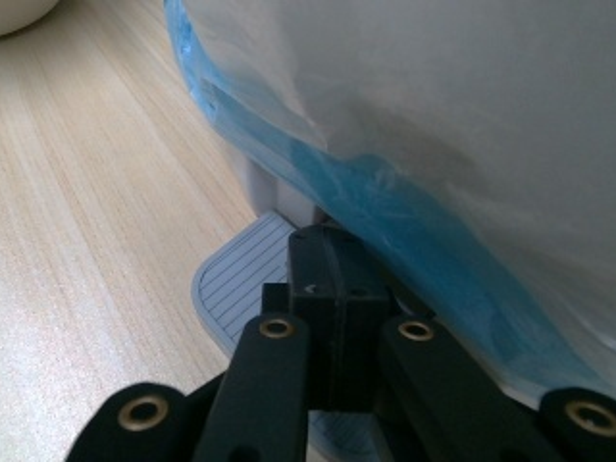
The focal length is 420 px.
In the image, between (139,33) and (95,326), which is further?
(139,33)

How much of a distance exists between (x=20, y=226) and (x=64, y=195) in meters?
0.017

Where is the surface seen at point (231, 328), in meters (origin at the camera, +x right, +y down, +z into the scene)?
(-0.019, 0.025, 0.104)

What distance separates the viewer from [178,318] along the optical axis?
0.116 m

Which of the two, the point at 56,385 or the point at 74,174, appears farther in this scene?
the point at 74,174

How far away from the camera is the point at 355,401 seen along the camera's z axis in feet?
0.248

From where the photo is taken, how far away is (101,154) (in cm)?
14.5

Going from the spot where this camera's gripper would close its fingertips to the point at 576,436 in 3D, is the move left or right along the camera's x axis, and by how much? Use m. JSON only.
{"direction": "right", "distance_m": 0.030}

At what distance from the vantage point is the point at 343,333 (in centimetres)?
7.3

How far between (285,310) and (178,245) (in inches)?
2.40

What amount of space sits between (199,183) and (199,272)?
0.039 m

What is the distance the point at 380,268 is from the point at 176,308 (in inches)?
2.50

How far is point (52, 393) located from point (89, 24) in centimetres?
16.6

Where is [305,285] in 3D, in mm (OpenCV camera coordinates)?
(-1, 10, 76)

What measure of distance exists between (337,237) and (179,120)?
3.79 inches

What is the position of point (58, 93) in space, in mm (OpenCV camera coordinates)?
(-100, -55, 160)

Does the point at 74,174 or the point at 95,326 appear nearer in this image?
the point at 95,326

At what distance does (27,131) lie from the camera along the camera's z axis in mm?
148

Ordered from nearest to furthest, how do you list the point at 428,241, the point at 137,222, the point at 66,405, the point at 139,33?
the point at 428,241, the point at 66,405, the point at 137,222, the point at 139,33

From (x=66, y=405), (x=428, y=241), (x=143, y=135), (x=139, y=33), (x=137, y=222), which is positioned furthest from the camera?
(x=139, y=33)

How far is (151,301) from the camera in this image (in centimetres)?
11.8

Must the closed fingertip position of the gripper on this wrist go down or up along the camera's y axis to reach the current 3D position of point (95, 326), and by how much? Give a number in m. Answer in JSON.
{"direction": "down", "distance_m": 0.020}

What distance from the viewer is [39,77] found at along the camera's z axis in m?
0.164

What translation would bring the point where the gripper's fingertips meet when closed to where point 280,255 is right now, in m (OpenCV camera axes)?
(-0.009, 0.000, 0.003)

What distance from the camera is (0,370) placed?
0.339 ft

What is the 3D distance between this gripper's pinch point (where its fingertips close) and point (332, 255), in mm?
27

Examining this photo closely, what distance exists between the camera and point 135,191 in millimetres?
138
